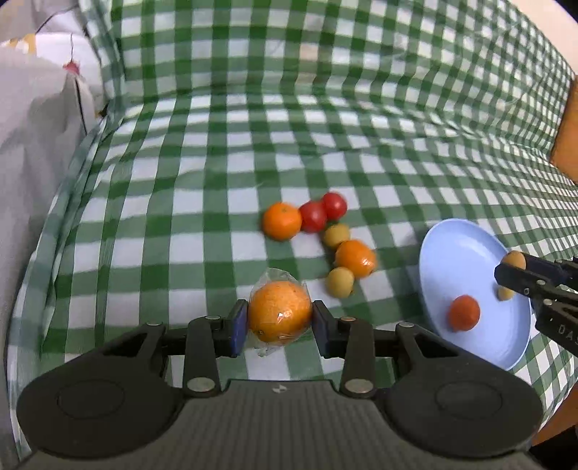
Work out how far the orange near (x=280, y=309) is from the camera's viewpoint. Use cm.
About 13.6 cm
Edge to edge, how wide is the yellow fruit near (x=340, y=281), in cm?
About 2.6 cm
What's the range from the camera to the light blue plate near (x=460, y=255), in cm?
About 29.4 cm
